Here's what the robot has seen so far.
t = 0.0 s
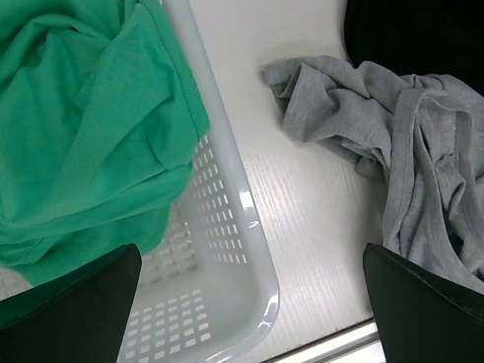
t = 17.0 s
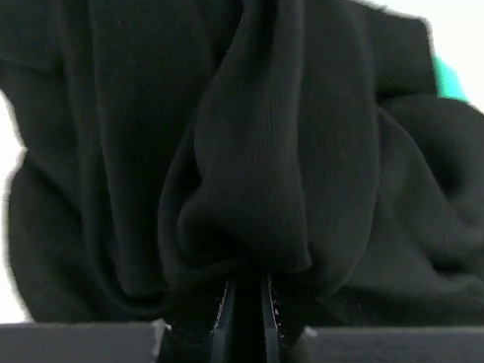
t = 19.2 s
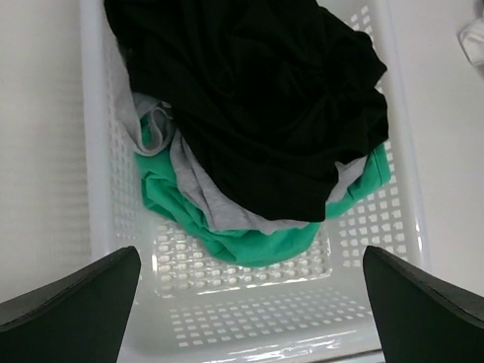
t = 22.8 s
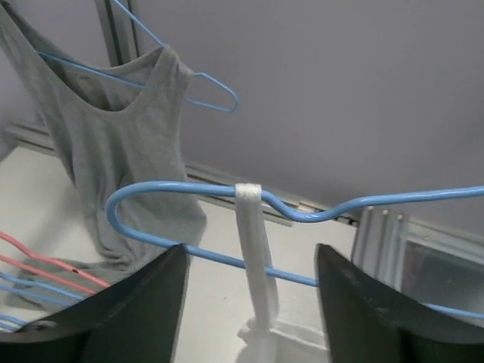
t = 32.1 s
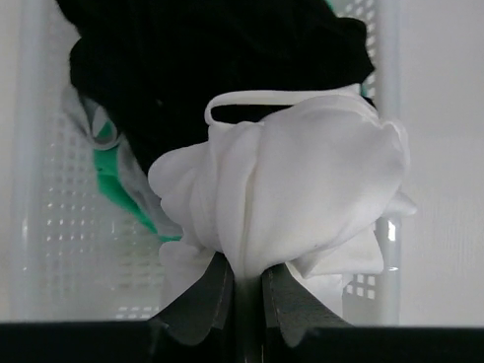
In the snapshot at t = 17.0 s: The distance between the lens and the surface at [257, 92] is 10 centimetres.
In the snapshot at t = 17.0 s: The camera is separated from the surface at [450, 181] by 14 centimetres.
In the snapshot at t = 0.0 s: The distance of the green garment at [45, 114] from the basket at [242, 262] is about 15 centimetres.
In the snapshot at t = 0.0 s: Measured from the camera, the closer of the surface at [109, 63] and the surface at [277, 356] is the surface at [109, 63].
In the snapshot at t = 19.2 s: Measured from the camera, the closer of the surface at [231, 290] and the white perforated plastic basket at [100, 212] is the white perforated plastic basket at [100, 212].
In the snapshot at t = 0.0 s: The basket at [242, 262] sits 25 centimetres from the camera.
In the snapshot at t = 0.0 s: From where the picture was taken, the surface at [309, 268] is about 35 centimetres away.
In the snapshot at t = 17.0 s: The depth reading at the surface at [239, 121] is 10 centimetres.
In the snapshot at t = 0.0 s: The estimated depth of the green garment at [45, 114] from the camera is 23 centimetres.
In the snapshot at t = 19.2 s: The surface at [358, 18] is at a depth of 38 centimetres.
